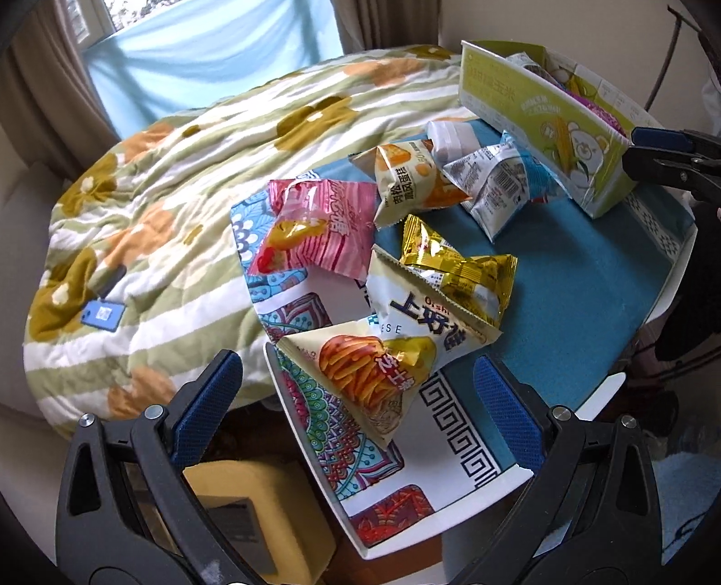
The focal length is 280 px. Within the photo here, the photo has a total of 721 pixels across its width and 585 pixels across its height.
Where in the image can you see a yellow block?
(263, 518)

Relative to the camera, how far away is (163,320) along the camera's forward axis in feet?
1.675

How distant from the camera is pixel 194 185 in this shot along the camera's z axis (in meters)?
0.671

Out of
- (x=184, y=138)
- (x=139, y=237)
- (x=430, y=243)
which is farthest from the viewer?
(x=184, y=138)

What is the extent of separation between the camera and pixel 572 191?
27.3 centimetres

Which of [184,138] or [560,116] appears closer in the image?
[560,116]

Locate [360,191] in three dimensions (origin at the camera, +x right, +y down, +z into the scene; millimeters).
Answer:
(0, -111, 295)

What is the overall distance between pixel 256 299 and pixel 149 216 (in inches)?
26.74

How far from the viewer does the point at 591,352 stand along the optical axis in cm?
20.7

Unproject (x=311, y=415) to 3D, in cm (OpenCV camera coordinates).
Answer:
(-4.0, 10.2, 21.4)

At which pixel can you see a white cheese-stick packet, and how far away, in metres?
(396,347), 0.172 metres

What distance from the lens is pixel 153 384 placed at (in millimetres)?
460

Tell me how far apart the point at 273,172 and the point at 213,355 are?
18.10 inches

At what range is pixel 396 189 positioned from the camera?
0.255m

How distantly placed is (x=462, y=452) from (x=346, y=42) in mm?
1558

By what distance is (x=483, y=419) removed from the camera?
206mm

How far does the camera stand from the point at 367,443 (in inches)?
8.32

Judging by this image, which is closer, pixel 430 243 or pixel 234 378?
pixel 234 378

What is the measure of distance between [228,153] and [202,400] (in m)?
0.850
